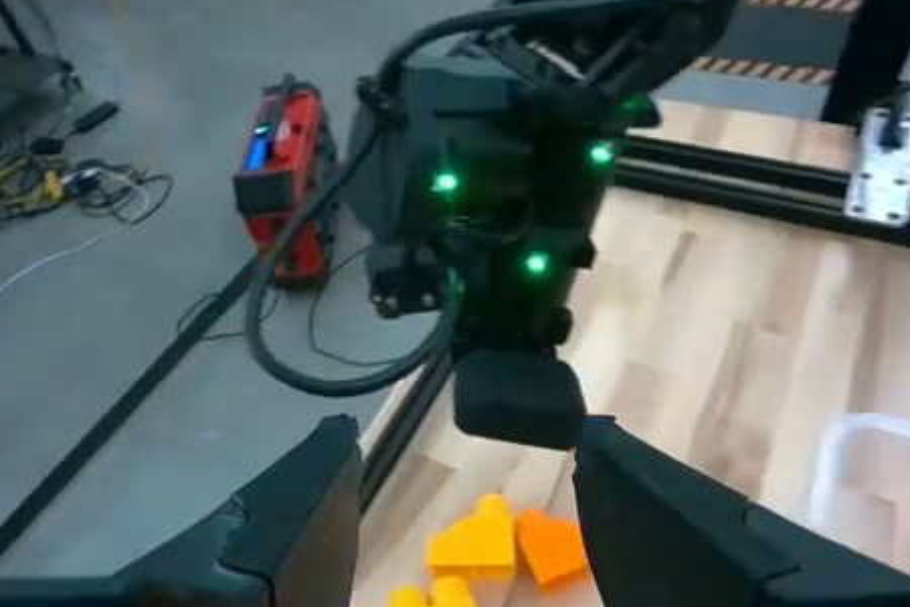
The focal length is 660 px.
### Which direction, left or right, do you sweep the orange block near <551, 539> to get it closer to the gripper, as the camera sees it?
left

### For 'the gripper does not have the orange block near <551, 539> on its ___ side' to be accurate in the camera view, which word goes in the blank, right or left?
left

